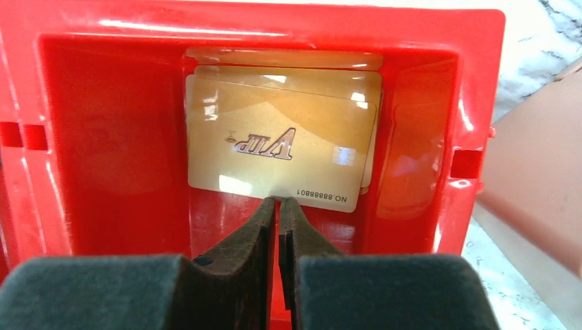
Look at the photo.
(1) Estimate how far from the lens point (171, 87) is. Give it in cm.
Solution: Roughly 13.0cm.
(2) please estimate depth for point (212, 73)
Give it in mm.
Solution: 136mm.
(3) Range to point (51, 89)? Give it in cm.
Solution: It's 7.7cm away.
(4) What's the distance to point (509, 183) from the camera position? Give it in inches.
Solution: Close to 4.0in.
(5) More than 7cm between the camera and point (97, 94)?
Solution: Yes
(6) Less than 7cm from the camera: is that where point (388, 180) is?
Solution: No
